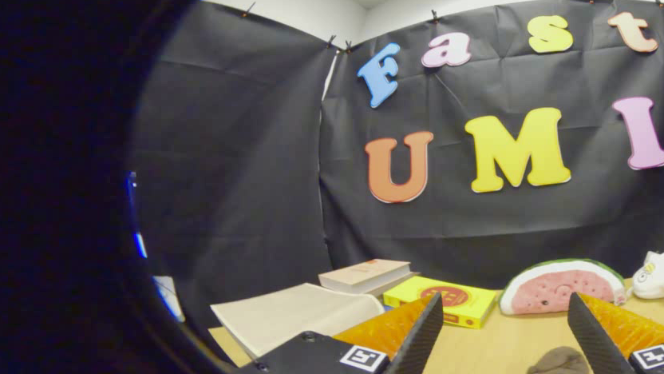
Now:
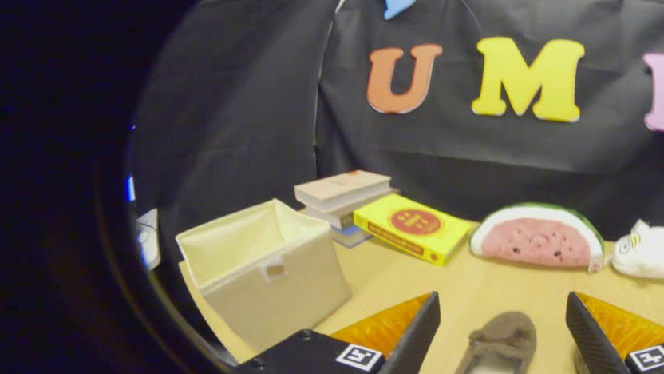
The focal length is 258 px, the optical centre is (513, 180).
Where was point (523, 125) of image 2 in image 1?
[521, 195]
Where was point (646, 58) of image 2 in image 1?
[616, 106]
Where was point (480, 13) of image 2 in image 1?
[461, 94]
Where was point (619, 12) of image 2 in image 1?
[582, 66]
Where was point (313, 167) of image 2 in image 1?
[327, 259]
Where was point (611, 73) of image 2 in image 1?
[589, 128]
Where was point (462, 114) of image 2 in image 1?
[464, 195]
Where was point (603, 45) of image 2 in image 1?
[576, 103]
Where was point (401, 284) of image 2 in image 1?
[449, 350]
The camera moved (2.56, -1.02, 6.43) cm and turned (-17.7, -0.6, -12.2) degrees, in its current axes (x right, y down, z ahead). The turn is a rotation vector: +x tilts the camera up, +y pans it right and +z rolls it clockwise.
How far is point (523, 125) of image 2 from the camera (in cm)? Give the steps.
Same point in image 1: (521, 195)
Lens distortion: too large to triangulate
Depth ≈ 80.1 cm
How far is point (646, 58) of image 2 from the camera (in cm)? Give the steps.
Same point in image 1: (616, 106)
Lens distortion: too large to triangulate
Depth ≈ 67.8 cm
